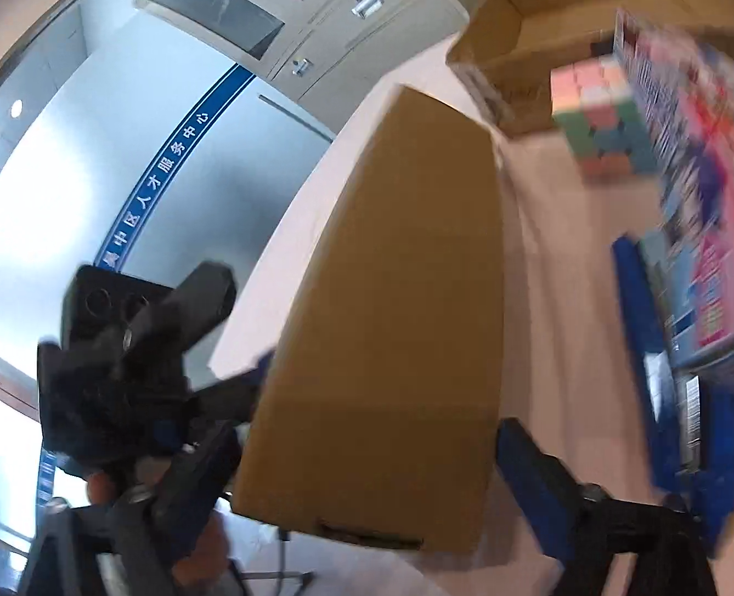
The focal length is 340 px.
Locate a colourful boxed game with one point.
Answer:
[721, 210]

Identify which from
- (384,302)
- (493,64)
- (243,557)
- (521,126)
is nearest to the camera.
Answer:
(384,302)

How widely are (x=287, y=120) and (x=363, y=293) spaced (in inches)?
59.88

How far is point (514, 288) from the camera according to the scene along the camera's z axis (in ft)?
0.703

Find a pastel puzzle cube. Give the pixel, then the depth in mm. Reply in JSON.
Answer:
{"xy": [603, 122], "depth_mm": 158}

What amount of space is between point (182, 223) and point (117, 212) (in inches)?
11.84

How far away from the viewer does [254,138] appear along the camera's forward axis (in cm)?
131.4

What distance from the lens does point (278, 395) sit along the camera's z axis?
0.103 m

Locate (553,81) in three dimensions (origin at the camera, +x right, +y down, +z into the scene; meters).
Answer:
(0.141, -0.169, 0.189)

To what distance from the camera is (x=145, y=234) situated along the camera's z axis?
3.847 feet

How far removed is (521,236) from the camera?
0.228 m

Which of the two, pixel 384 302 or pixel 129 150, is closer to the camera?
pixel 384 302

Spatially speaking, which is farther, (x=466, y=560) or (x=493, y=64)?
(x=493, y=64)

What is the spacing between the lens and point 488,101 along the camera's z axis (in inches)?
10.57

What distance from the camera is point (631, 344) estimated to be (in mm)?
135

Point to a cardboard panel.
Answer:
(392,330)

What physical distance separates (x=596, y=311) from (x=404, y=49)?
102.3 cm

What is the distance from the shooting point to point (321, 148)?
58.30 inches

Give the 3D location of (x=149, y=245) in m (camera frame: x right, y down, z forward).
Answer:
(-0.909, -0.238, 1.194)

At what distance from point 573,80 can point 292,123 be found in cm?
144.9
